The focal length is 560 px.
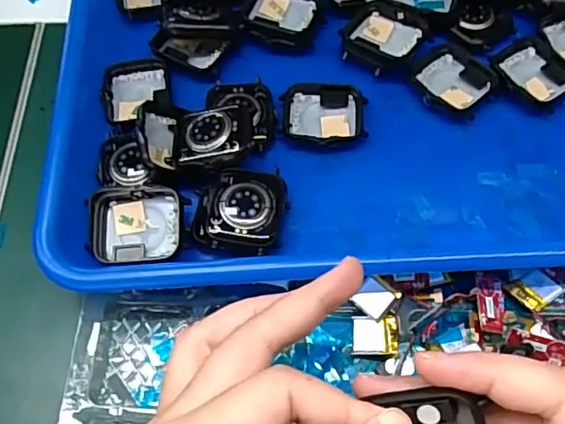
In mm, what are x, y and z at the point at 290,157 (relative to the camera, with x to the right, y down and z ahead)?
(4, -29, 297)

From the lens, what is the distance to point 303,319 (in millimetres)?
188

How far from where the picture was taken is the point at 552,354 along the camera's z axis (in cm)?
24.6

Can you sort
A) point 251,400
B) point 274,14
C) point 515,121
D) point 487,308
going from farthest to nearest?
point 274,14
point 515,121
point 487,308
point 251,400

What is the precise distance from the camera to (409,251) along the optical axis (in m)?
0.28

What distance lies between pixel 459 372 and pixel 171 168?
0.18 m

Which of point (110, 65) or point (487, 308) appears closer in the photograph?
point (487, 308)

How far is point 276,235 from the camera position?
10.44 inches

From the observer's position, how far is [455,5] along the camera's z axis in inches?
13.12

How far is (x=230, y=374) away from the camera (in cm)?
17.6

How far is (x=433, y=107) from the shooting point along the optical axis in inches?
12.08

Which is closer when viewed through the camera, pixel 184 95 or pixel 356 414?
pixel 356 414

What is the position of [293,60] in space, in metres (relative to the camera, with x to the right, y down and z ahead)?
(0.007, -0.087, 0.325)

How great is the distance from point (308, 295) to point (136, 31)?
0.741ft

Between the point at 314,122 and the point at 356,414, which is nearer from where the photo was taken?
the point at 356,414

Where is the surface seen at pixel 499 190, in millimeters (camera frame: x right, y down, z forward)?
(113, -11, 289)

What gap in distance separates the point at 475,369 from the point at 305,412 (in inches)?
2.01

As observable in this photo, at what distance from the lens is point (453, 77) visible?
0.32 metres

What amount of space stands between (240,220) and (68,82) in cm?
12.3

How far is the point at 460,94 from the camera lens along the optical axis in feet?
1.02

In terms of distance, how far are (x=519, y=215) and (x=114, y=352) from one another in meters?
0.21

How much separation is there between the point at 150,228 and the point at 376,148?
126mm

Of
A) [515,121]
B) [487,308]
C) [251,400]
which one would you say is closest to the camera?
[251,400]
